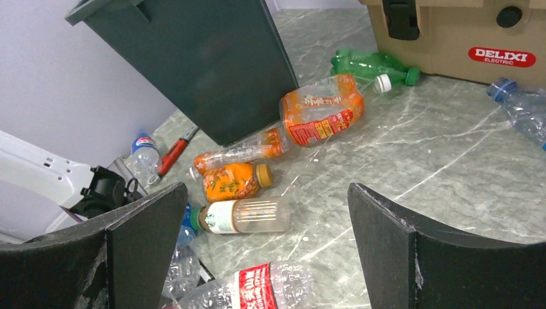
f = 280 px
Is the red-and-white label at pixel [522, 59] left or right of the robot hand?

Right

Estimate how far the white cap at pixel [384, 86] sits to the left or right of the gripper tips.

Right by 18.6cm

Relative to my fingertips, how far to the side is the green bottle at pixel [374, 65]?

Right by 17.8cm

